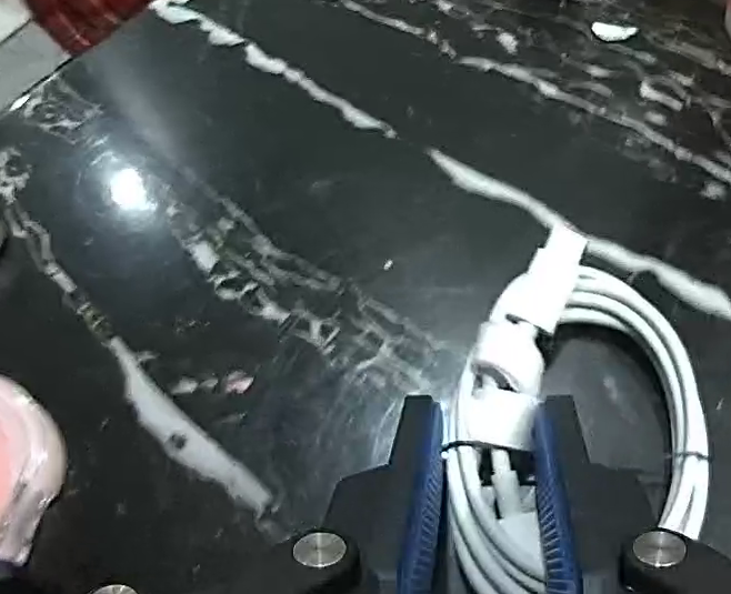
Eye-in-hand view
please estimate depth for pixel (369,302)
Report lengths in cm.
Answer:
~15.8 centimetres
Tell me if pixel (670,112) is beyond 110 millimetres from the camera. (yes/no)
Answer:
yes
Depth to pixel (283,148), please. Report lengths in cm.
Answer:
~19.1 centimetres
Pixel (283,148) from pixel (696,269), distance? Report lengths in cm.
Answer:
~11.6 centimetres
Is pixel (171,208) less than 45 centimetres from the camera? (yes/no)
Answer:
yes
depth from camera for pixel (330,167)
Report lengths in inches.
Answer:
~7.2 inches
